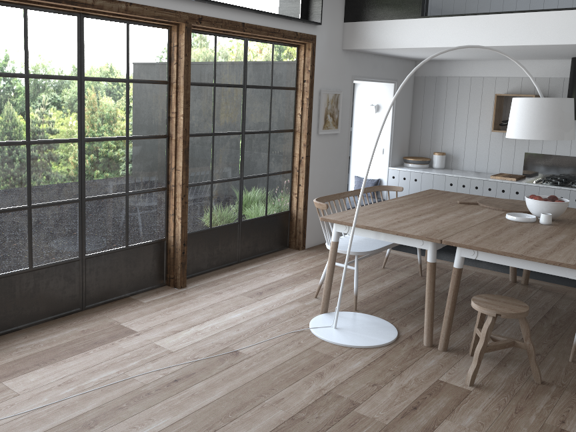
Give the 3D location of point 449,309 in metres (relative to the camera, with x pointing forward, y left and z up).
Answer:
(3.96, -1.06, -0.60)

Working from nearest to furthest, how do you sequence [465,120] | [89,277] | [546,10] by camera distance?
[89,277]
[546,10]
[465,120]

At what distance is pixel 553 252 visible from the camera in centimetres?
370

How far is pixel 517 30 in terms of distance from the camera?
5.34 metres

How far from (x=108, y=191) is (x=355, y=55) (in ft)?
11.6

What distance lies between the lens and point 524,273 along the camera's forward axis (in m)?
5.54

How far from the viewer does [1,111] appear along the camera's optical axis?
3.58 meters

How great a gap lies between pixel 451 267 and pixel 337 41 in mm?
2641

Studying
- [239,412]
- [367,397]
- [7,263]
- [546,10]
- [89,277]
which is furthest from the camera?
[546,10]

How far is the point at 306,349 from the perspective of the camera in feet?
12.9

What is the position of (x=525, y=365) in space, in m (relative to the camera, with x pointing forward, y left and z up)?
(3.89, -1.50, -0.94)

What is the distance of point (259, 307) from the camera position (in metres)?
4.62

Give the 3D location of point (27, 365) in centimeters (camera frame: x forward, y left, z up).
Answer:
(347, 155, -89)

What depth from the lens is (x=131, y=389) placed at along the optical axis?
3.27 meters

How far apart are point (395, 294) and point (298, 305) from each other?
0.91 metres

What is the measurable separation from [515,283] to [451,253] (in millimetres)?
1555

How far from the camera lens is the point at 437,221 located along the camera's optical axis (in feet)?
14.6

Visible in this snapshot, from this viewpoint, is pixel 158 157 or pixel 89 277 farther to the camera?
pixel 158 157

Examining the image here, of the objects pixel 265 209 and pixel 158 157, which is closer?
pixel 158 157

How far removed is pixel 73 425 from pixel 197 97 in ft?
9.51

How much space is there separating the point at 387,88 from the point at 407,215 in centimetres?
340

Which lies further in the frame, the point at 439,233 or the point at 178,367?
the point at 439,233

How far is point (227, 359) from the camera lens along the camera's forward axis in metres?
3.71
